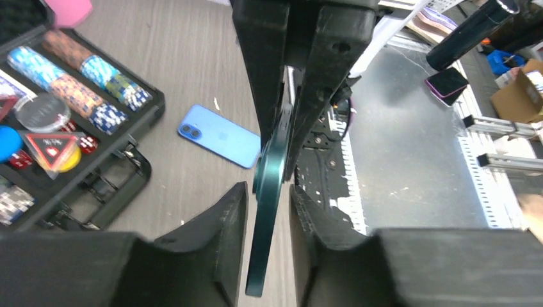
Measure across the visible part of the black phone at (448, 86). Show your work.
True size ≈ 8.6 cm
Edge pixels: (436, 73), (458, 96)
Size in the image = √((458 − 436)² + (96 − 73)²) = 32 px
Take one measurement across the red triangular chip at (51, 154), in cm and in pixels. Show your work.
True size ≈ 4.8 cm
Edge pixels: (51, 133), (51, 169)
Size in the image = 169 − 133 = 36 px
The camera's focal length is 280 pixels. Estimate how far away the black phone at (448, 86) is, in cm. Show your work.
Distance = focal length × true size / size in the image = 280 × 8.6 / 32 = 75.2 cm
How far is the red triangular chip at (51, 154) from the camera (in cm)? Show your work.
Distance = focal length × true size / size in the image = 280 × 4.8 / 36 = 37.3 cm
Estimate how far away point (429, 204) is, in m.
0.599
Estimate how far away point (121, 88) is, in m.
0.419
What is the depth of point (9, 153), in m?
0.344
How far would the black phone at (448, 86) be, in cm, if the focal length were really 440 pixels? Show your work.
Distance = focal length × true size / size in the image = 440 × 8.6 / 32 = 118.2 cm
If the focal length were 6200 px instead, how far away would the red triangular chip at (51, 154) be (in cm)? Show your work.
Distance = focal length × true size / size in the image = 6200 × 4.8 / 36 = 826.7 cm
